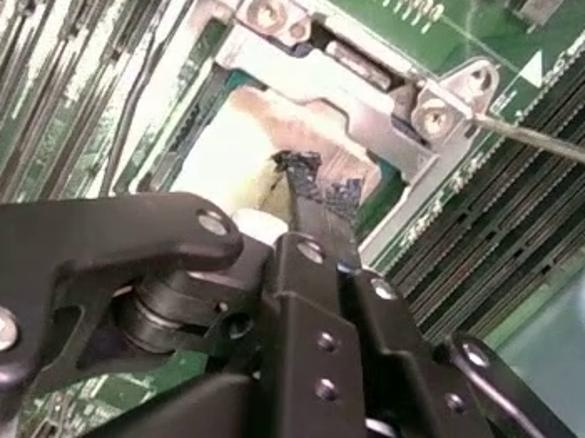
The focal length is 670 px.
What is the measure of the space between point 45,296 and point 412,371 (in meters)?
0.05

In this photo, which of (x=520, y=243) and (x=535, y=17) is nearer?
(x=535, y=17)

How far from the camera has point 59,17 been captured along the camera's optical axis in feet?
0.48

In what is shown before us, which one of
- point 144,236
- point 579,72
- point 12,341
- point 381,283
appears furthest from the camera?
point 579,72

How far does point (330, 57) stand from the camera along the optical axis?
0.498ft

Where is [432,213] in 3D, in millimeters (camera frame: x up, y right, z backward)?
(1, 37, -178)

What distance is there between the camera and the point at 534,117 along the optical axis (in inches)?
6.58

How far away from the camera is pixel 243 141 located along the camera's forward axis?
158 mm

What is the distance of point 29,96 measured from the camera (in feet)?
0.51

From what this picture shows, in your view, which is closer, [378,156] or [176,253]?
[176,253]

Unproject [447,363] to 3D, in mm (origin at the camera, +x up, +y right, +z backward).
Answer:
(-25, 27, -116)

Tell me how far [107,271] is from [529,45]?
0.374 feet

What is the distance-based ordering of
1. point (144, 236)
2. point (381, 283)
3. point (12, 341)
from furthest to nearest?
point (381, 283) → point (144, 236) → point (12, 341)

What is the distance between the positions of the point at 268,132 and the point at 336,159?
1.8 centimetres

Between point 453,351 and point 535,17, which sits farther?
point 535,17

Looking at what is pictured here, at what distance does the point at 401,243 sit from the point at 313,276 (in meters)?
0.07

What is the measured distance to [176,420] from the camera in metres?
0.07

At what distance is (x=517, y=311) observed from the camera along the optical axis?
7.68 inches

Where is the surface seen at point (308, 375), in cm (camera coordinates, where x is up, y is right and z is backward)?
(-2.0, 0.2, -8.3)

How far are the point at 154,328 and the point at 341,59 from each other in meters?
0.08

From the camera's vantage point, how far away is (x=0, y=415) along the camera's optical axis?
6.7cm

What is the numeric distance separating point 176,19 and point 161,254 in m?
0.07

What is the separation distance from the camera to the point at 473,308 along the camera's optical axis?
19.4cm
